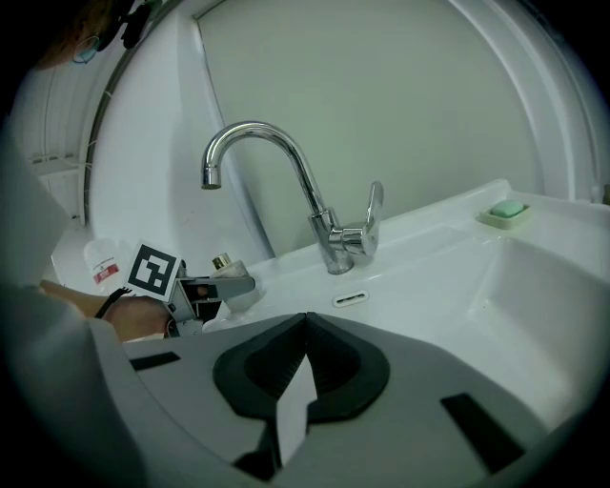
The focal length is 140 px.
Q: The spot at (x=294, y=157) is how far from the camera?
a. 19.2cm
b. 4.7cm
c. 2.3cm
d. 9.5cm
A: a.
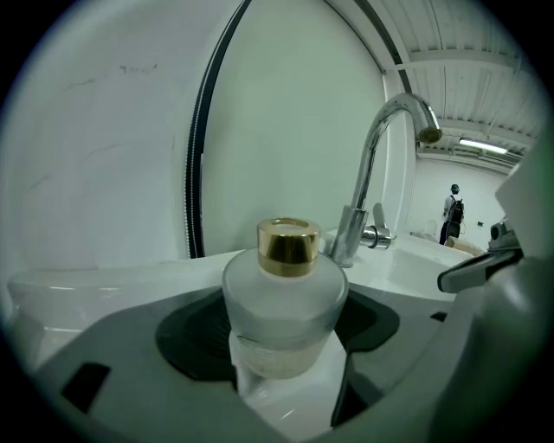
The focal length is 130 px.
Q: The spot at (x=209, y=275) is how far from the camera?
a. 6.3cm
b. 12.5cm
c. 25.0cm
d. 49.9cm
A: b.
